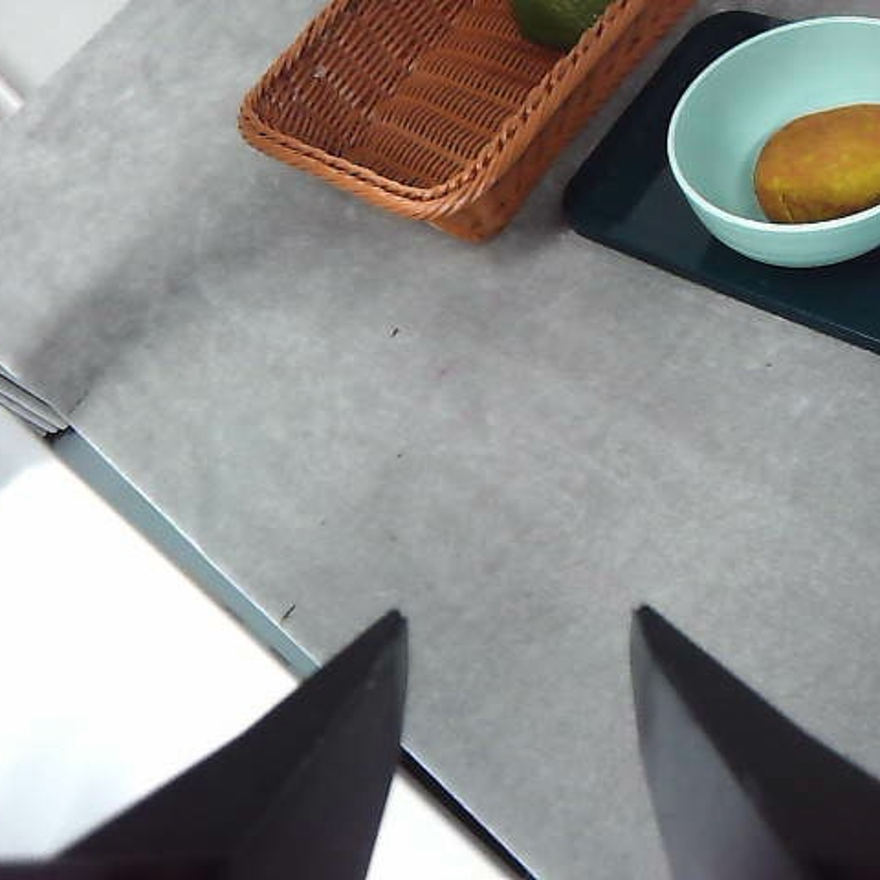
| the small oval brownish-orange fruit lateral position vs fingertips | Right: 13.4 cm. |
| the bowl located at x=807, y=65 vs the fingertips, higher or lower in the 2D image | Higher. |
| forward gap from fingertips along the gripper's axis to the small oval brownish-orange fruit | 26.4 cm. |
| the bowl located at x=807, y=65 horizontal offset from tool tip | Right: 13.6 cm. |
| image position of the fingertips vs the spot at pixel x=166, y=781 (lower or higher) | Higher. |
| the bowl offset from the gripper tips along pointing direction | 31.9 cm. |
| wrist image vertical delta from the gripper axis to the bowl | Up: 9.4 cm. |
